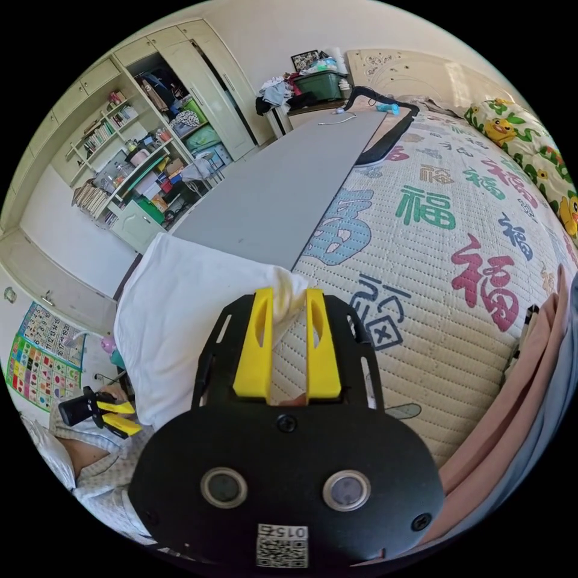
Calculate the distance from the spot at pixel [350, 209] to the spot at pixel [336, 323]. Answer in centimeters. About 20.4 cm
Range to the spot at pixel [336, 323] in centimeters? About 8.7 cm
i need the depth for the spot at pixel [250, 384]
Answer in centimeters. About 6.1 cm
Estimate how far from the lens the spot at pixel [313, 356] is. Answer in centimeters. About 7.2 cm
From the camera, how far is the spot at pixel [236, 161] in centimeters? About 170.4 cm
